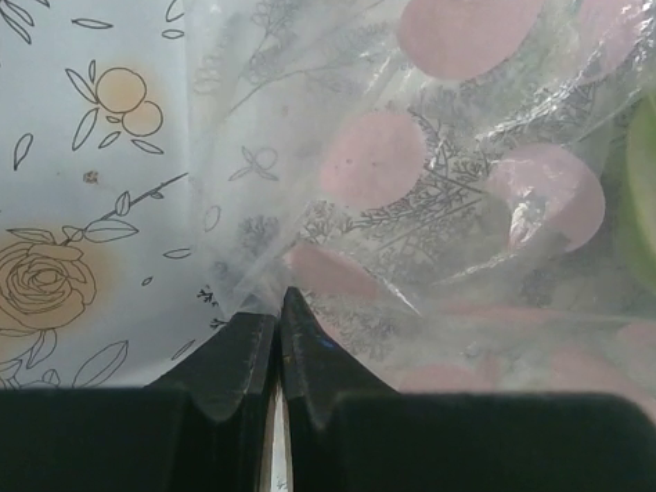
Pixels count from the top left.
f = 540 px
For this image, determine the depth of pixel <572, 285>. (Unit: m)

0.168 m.

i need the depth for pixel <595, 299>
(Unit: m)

0.172 m.

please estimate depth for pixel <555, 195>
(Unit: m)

0.153 m.

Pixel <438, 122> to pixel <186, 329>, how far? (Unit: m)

0.086 m.

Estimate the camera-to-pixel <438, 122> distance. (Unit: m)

0.134 m.

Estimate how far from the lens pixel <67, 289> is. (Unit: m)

0.128 m.

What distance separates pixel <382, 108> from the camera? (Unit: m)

0.130 m.

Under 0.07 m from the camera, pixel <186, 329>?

No.

